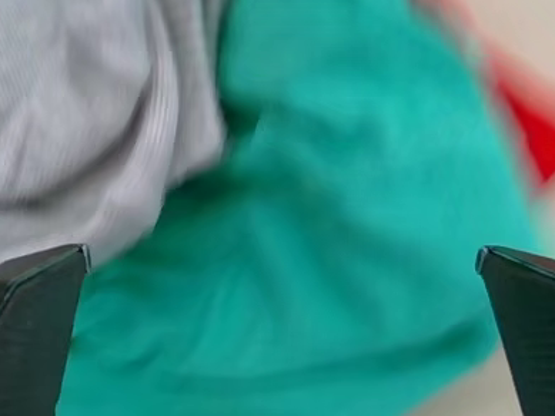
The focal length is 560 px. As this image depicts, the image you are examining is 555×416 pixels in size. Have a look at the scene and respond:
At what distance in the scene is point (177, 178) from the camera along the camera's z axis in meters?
0.17

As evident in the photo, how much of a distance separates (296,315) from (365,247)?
0.097ft

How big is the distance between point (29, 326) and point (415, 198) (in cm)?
11.9

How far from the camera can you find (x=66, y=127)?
0.16m

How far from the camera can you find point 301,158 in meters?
0.17

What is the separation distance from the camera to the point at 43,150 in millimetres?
163

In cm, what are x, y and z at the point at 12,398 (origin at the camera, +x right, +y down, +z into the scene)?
(-3.4, 2.4, 7.0)

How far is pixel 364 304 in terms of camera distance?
163 mm

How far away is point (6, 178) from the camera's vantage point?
0.541 feet

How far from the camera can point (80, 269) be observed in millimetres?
102

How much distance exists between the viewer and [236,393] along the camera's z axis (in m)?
0.18

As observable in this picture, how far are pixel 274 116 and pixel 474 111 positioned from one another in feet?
0.21

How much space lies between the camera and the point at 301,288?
170 mm

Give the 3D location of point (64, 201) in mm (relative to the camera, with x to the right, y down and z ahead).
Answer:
(-64, -2, 166)

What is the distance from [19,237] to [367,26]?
126 millimetres

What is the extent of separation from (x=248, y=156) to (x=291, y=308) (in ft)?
0.16

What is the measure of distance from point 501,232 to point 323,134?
0.06 m

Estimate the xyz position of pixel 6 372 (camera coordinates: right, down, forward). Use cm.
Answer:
(-3.4, 2.0, 6.8)
